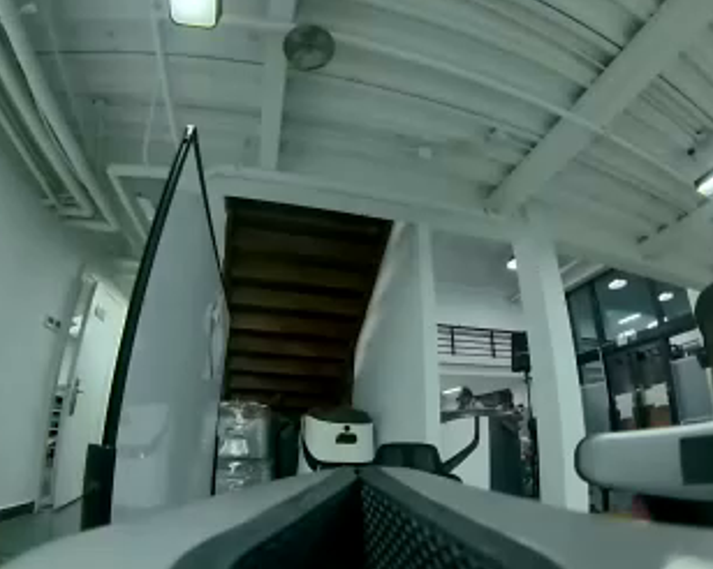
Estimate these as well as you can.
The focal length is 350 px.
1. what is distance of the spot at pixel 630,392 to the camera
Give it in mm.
5287 mm
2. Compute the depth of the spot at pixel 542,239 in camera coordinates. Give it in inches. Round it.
94 in
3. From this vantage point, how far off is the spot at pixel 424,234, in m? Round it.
2.33 m
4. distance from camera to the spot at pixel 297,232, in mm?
2557 mm
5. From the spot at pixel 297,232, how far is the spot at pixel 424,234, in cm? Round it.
93 cm
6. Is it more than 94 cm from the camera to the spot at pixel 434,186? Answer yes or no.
yes
